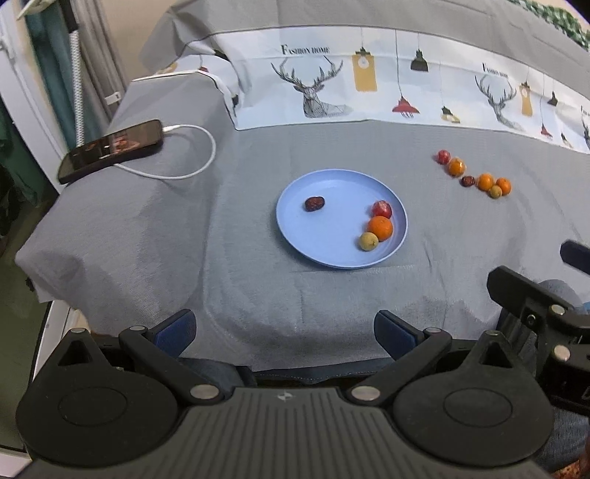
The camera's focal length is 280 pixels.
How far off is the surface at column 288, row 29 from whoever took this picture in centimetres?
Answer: 54.7 cm
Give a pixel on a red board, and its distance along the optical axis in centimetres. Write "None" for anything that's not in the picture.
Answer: None
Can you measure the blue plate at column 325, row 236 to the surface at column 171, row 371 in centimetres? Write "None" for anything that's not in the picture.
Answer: 34.7 cm
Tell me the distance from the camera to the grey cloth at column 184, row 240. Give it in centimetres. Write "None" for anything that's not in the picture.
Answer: 32.3 cm
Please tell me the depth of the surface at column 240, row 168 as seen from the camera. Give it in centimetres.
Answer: 51.8 cm
